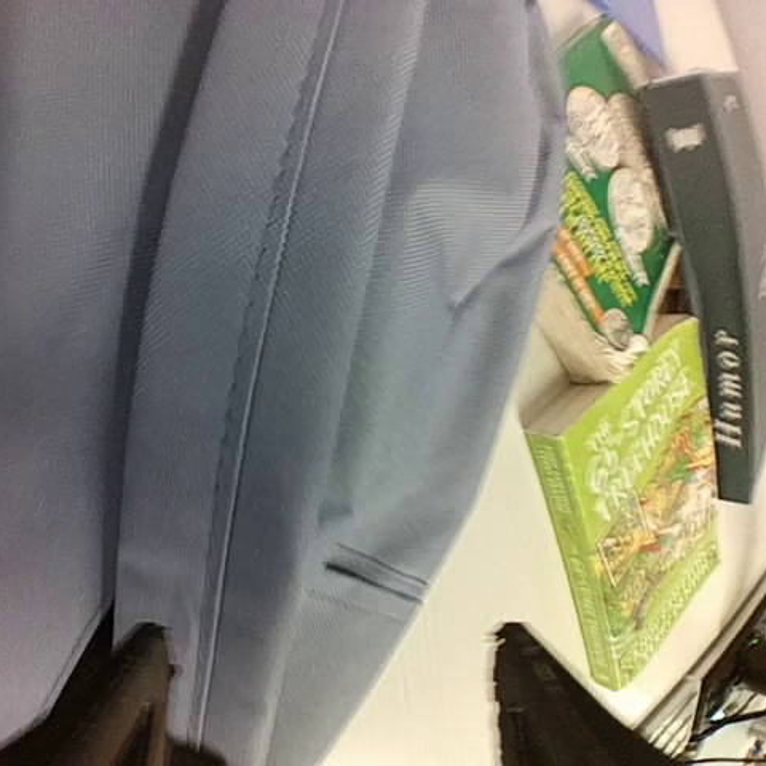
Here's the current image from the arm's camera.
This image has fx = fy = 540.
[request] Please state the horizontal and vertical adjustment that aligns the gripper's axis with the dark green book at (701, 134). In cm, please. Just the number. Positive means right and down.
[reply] +18.8, -10.4
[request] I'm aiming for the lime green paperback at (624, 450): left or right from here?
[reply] right
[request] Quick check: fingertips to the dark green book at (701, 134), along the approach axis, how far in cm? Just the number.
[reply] 19.2
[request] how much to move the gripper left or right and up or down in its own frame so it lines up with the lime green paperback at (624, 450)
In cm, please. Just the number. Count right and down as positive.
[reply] +13.7, +4.9
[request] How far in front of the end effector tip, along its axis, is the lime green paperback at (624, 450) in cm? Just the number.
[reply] 13.6
